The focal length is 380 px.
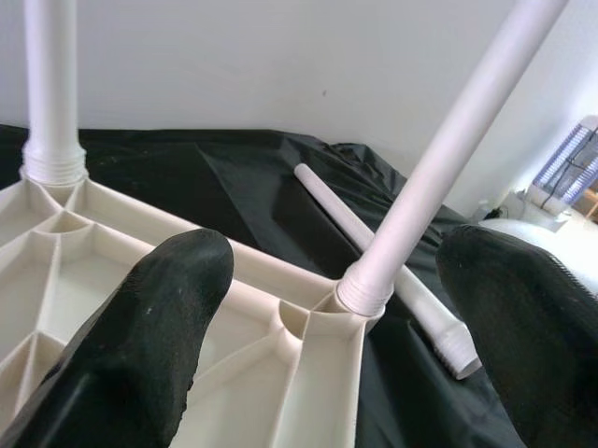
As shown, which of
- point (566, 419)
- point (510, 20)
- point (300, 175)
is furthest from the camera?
point (300, 175)

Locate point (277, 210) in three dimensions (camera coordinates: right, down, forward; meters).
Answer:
(-0.032, -0.016, 0.500)

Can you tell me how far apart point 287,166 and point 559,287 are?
573mm

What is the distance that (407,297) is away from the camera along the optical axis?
1.368ft

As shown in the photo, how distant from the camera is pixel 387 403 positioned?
1.020 ft

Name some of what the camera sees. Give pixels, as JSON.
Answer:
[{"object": "ribbed grille", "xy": [564, 167]}]

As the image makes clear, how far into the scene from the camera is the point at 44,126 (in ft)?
1.003

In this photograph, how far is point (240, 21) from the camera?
47.5 centimetres

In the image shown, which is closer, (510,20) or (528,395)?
(528,395)

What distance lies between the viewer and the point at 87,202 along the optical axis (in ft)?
1.136

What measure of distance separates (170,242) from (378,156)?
30.45 inches

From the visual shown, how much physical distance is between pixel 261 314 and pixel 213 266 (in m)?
0.223

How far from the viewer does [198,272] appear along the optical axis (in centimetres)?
8.1

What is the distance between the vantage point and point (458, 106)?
0.894ft

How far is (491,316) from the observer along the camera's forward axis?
7.9cm

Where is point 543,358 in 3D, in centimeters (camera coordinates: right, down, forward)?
(4.1, 2.3, 6.5)

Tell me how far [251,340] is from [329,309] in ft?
0.309

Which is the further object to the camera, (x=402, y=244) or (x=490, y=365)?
(x=402, y=244)
